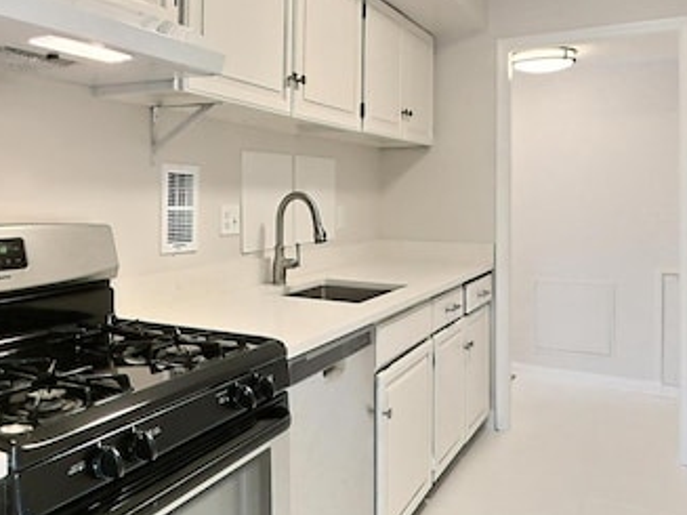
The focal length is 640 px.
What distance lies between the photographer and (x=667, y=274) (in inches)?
167

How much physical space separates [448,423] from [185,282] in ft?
4.27

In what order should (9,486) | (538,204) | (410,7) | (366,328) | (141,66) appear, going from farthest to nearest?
(538,204), (410,7), (366,328), (141,66), (9,486)

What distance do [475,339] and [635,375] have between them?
5.75 ft

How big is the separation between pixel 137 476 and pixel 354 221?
2.38 meters

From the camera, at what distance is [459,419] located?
2912 mm

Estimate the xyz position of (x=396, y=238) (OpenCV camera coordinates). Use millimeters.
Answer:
(287, -118, 3658)

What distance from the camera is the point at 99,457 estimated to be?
101 centimetres

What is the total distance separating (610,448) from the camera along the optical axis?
3.37 metres

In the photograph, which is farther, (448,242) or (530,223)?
(530,223)

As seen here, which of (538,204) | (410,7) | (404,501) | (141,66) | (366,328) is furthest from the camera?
(538,204)

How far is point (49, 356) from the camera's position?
1.41 metres

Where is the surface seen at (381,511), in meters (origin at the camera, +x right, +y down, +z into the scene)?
(0.11, 0.79, 2.11)

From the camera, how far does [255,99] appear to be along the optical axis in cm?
190

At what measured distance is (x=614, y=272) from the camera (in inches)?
173

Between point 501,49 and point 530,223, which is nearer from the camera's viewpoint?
point 501,49

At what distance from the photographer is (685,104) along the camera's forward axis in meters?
3.08

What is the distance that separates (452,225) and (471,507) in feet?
4.76

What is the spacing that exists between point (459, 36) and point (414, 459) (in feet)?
7.33

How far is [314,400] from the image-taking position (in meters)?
1.69

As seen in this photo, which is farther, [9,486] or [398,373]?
[398,373]

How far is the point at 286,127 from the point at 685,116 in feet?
6.34

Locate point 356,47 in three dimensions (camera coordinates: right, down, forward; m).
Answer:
(0.05, -0.86, 2.53)
